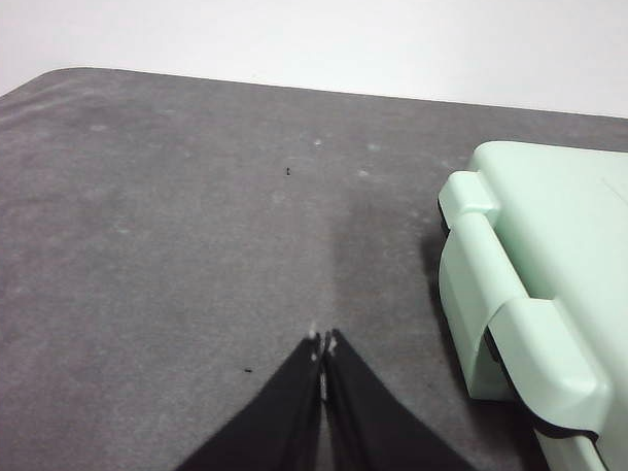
In this image, the depth of the point at x=185, y=233 is roughly 35.4 centimetres.
In camera coordinates, the point at x=254, y=230 has a depth of 36.5 centimetres.
The scene depth at the point at x=11, y=47 is 65.2 centimetres.
The difference in camera distance, the point at x=39, y=182 minus the point at x=511, y=369, is 20.4 centimetres.
